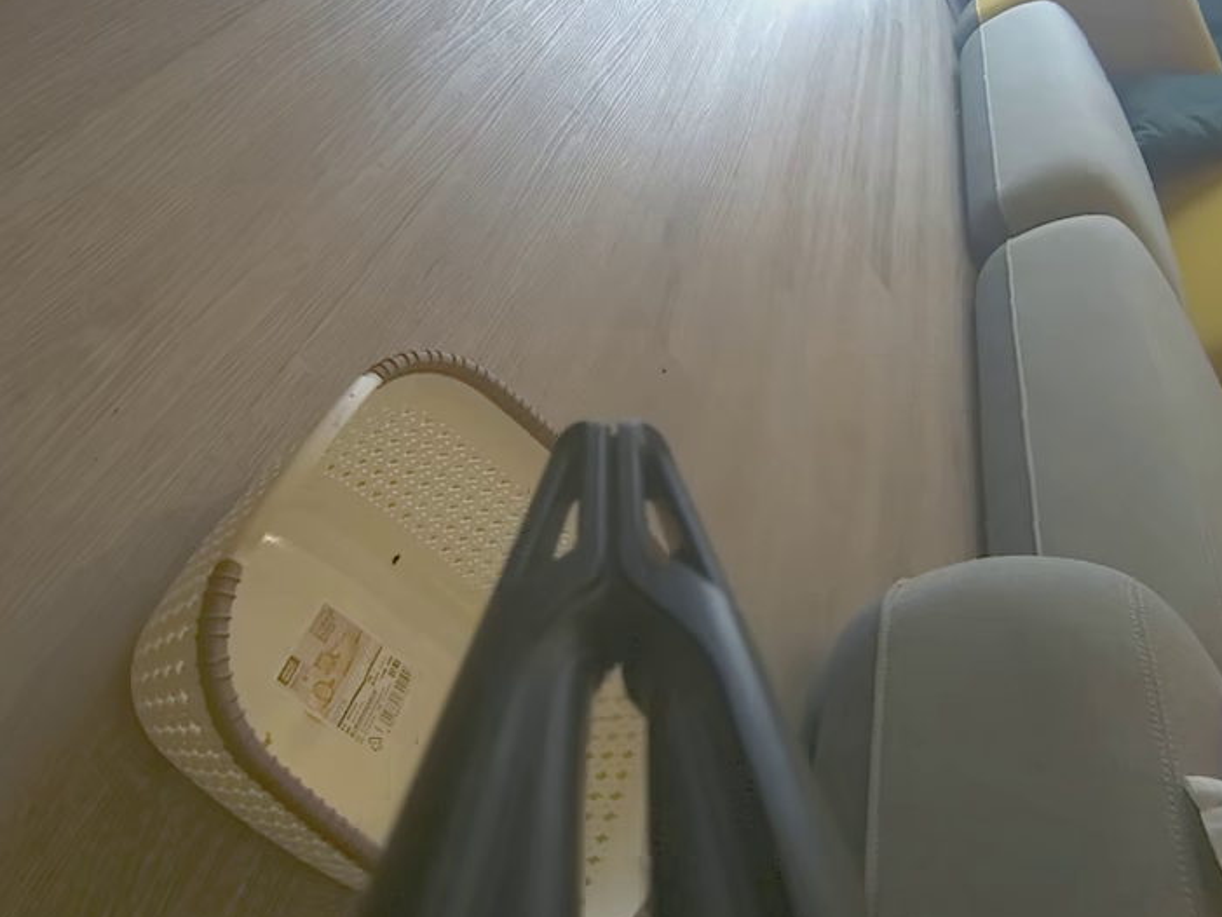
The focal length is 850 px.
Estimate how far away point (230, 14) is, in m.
0.641
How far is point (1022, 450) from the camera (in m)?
1.426
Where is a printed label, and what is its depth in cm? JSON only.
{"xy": [342, 670], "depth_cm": 50.7}
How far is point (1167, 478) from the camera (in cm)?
121.0
